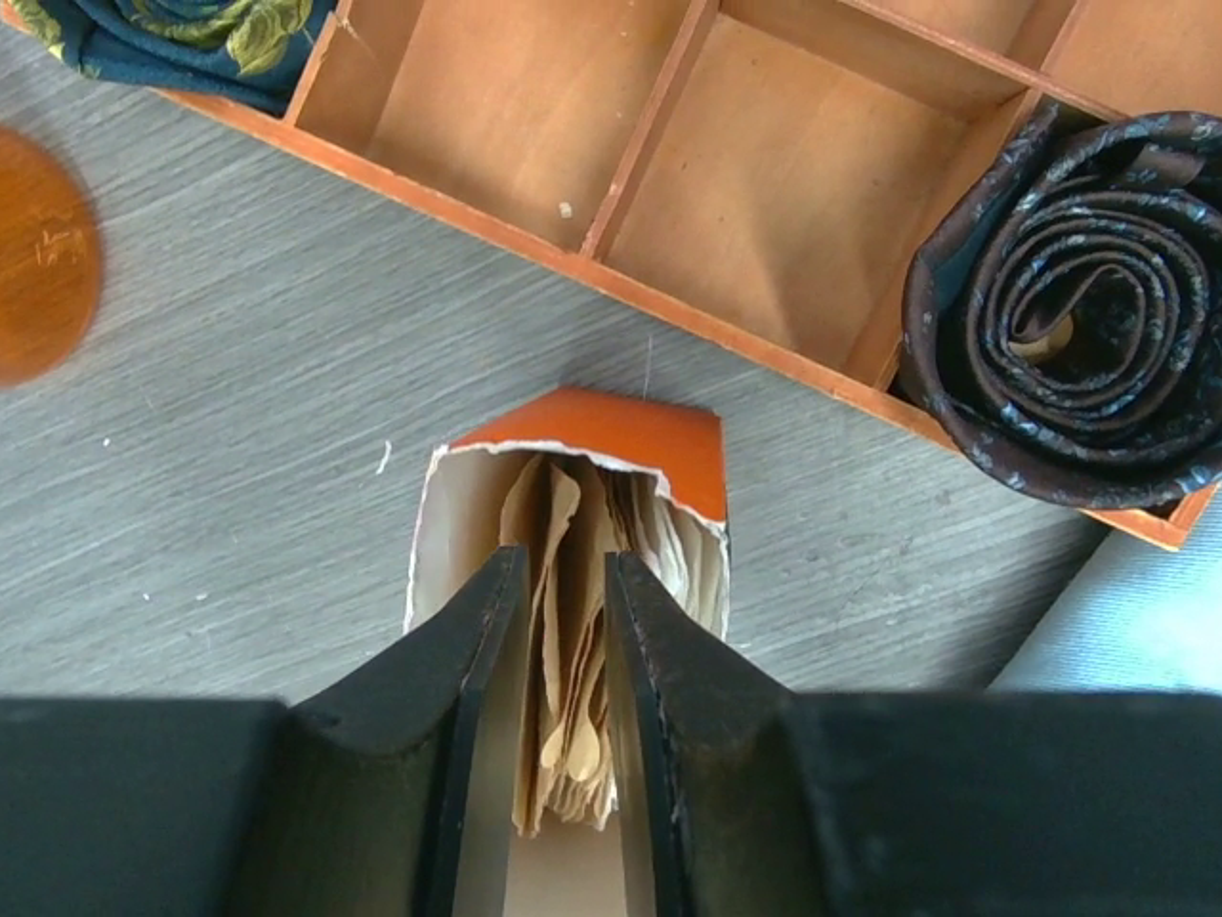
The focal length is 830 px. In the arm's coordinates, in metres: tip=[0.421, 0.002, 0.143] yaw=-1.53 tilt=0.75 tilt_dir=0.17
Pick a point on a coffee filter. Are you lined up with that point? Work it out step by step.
Coffee filter: at (673, 554)
Where the gripper would land if lowered straight down: (573, 545)
Offset right in the image: about 0.020 m
Offset up in the image: about 0.001 m
Image right, in the arm's axes = (cos(yaw), sin(yaw)) = (cos(-1.53), sin(-1.53)) = (0.041, -0.999)
Image up, in the arm's axes = (-sin(yaw), cos(yaw)) = (0.999, 0.041)
Move = offset right * image right + offset up * image up = 0.020 * (0.041, -0.999) + 0.001 * (0.999, 0.041) = (0.002, -0.020) m
New position = tip + move = (0.421, 0.002) + (0.002, -0.020) = (0.423, -0.018) m
Distance to move = sqrt(0.002^2 + (-0.020)^2) = 0.02010 m
Lined up (within 0.02 m)? 0.02010 >= 0.02, so no
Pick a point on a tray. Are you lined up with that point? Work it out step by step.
Tray: at (642, 144)
Where the gripper would land if lowered straight down: (573, 545)
Offset right in the image: about 0.011 m
Offset up in the image: about 0.093 m
Image right, in the arm's axes = (cos(yaw), sin(yaw)) = (cos(-1.53), sin(-1.53)) = (0.041, -0.999)
Image up, in the arm's axes = (-sin(yaw), cos(yaw)) = (0.999, 0.041)
Move = offset right * image right + offset up * image up = 0.011 * (0.041, -0.999) + 0.093 * (0.999, 0.041) = (0.093, -0.007) m
New position = tip + move = (0.421, 0.002) + (0.093, -0.007) = (0.514, -0.005) m
Distance to move = sqrt(0.093^2 + (-0.007)^2) = 0.093 m
Lined up (within 0.02 m)? 0.093 >= 0.02, so no
